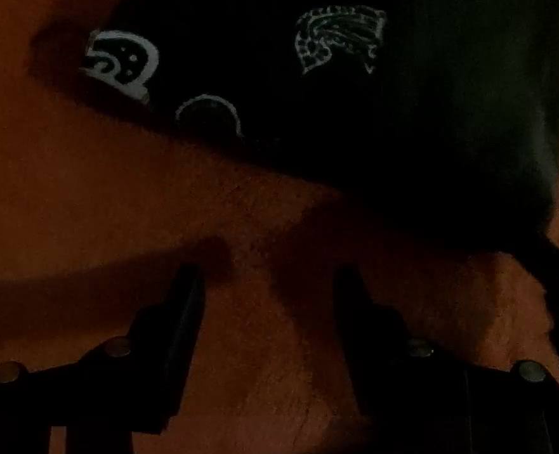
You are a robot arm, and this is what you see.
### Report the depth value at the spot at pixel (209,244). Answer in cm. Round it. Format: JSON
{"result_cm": 12}

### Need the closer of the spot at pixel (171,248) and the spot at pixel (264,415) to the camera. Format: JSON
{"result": "spot at pixel (171,248)"}

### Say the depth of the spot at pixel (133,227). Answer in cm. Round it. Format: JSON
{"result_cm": 11}

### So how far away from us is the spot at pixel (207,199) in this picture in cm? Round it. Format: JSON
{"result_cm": 12}

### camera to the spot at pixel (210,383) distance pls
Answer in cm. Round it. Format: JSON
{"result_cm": 13}

